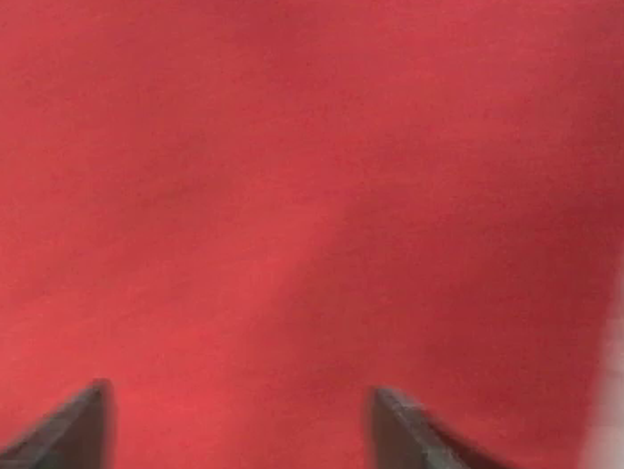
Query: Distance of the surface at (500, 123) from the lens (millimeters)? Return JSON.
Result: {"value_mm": 236}
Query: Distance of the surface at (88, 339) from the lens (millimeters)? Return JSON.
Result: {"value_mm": 233}
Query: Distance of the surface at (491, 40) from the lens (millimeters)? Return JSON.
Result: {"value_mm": 236}
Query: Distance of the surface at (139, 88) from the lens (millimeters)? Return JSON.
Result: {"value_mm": 229}
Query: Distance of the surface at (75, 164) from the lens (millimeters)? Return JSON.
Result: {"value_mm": 229}
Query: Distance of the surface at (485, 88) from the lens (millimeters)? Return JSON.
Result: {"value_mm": 236}
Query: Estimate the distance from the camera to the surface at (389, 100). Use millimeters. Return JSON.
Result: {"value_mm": 235}
